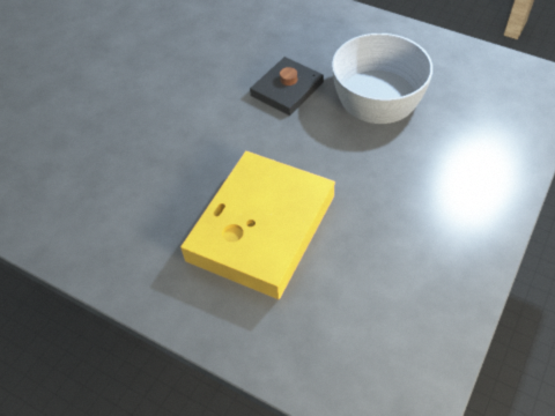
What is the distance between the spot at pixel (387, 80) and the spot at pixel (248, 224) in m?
0.440
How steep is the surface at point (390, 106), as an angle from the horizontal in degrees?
83
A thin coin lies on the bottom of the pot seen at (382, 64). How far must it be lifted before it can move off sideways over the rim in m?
0.074
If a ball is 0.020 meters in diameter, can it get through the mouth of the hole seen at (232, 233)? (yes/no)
Yes
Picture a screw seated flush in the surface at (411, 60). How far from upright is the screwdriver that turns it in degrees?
78
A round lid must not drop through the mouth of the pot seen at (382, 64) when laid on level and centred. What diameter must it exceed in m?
0.174
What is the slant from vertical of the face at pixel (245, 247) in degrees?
90
